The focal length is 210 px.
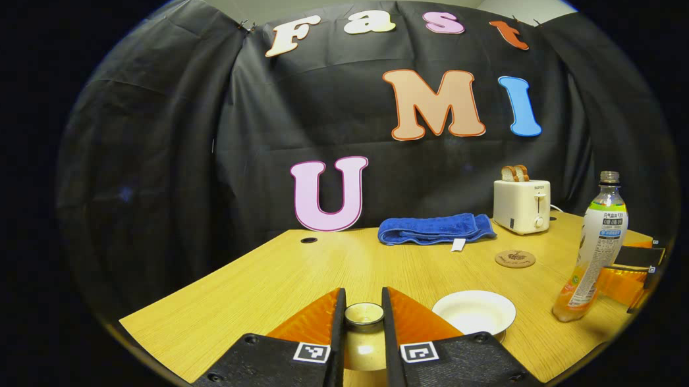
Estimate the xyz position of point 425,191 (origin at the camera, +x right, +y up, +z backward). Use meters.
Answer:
(0.275, 0.010, -0.683)

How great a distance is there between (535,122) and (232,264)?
1.066 m

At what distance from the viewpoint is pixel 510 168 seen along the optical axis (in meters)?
0.461

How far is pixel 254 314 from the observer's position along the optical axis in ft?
0.742

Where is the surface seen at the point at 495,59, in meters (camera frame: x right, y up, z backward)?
(0.583, 0.626, -0.516)

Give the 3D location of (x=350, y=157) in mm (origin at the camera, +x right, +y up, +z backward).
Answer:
(19, 144, -736)

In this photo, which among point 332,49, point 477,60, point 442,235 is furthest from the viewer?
point 332,49

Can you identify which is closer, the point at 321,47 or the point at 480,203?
the point at 480,203

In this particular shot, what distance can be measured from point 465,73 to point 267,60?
867mm

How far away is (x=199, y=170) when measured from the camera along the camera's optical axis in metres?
0.605

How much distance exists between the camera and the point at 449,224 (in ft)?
1.784

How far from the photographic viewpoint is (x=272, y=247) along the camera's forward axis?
55.6 cm

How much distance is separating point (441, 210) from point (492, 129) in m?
0.383

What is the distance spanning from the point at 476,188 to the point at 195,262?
3.280 feet

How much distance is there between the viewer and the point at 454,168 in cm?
63.9

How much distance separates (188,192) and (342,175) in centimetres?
55.1

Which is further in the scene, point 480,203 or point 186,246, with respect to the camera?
point 480,203

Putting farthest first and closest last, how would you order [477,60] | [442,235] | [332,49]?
[332,49]
[477,60]
[442,235]

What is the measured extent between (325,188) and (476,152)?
56.1 cm

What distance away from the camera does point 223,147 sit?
701 millimetres

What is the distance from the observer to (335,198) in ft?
2.508

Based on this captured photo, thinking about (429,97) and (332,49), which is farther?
(332,49)

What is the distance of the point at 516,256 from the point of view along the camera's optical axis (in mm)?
292
